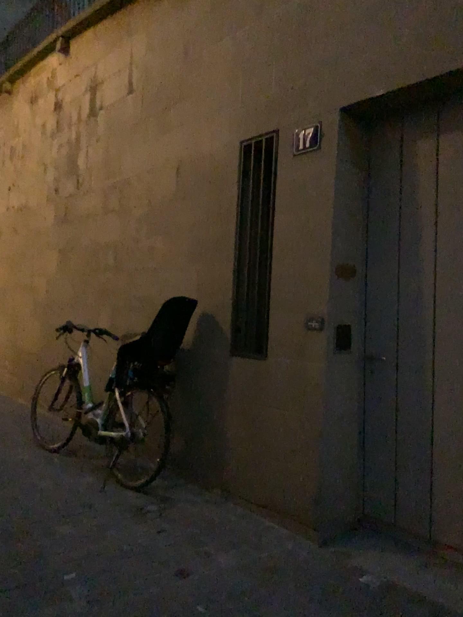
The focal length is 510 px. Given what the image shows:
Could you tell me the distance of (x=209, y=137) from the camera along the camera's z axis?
3.64 metres

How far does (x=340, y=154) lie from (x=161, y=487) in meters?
2.39

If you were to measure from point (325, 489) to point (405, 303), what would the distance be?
1114 millimetres

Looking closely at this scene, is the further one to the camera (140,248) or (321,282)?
(140,248)

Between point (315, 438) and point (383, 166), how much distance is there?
1541mm

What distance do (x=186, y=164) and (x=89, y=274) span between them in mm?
1656

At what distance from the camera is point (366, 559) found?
2600 mm

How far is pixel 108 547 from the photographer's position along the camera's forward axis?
8.77ft

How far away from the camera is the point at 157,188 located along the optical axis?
4.11 meters

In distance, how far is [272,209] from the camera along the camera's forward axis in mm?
3143

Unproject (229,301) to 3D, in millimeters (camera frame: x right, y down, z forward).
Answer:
(-10, -3, 3465)

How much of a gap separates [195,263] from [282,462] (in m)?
1.52

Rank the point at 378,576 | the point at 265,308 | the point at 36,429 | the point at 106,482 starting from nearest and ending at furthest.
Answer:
the point at 378,576 < the point at 265,308 < the point at 106,482 < the point at 36,429

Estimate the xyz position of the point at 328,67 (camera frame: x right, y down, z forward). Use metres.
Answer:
(0.54, -1.31, 2.87)

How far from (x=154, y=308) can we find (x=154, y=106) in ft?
5.47

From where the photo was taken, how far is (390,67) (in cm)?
257

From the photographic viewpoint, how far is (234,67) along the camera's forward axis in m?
3.48

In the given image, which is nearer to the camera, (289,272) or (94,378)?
(289,272)

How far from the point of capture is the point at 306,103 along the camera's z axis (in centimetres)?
298

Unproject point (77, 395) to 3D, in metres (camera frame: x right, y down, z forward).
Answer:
(-1.20, 0.74, 4.03)

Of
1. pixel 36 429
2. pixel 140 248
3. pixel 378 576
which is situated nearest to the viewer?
pixel 378 576

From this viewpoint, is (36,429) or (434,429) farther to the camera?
(36,429)

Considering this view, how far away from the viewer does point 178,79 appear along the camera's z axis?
13.0ft
